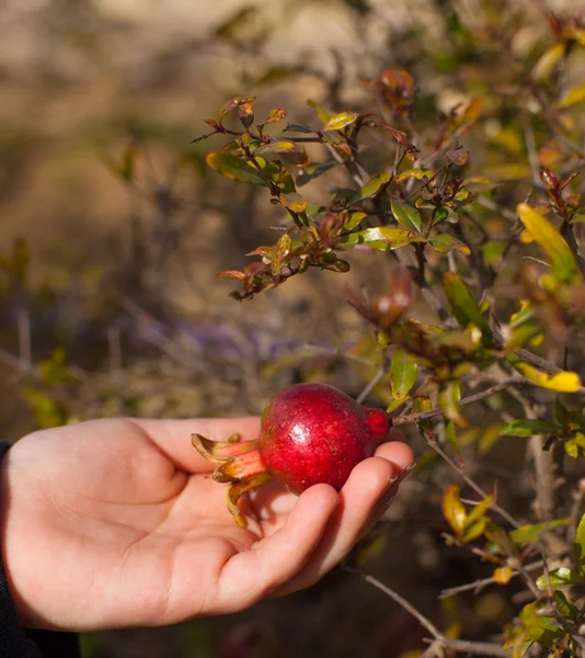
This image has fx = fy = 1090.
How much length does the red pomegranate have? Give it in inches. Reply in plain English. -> 2.7 inches end to end.
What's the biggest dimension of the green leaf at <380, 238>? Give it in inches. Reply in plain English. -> 1.1 inches, roughly.
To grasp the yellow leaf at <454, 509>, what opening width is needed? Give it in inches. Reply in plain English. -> That'd be about 0.3 inches.
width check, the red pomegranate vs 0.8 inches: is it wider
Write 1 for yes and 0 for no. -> 1
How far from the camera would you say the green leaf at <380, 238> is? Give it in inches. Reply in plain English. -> Around 15.0 inches.
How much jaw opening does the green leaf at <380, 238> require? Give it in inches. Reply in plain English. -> I'd put it at 0.3 inches.
